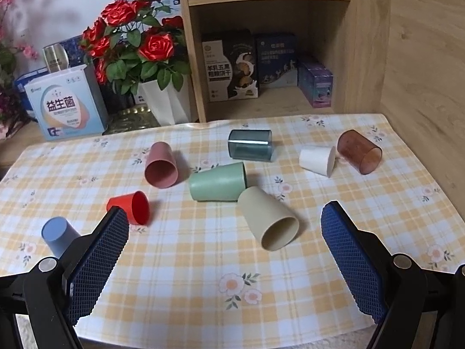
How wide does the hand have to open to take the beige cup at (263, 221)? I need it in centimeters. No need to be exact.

6 cm

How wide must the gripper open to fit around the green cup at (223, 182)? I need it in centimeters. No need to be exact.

6 cm

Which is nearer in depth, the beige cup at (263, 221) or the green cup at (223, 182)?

the beige cup

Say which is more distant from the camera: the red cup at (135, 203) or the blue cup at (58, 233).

the red cup

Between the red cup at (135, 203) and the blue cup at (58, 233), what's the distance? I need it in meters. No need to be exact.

0.16 m

